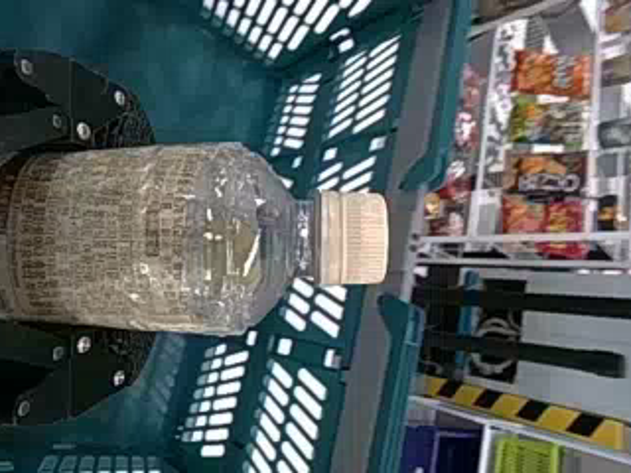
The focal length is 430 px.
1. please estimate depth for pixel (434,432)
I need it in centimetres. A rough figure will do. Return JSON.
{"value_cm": 149}
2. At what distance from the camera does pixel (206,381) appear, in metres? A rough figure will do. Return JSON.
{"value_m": 0.41}
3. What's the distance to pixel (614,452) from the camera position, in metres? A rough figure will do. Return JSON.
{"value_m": 1.34}
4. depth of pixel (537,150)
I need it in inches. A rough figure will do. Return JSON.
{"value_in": 51}
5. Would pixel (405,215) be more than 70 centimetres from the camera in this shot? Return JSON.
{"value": false}
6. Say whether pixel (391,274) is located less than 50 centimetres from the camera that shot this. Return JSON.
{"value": true}
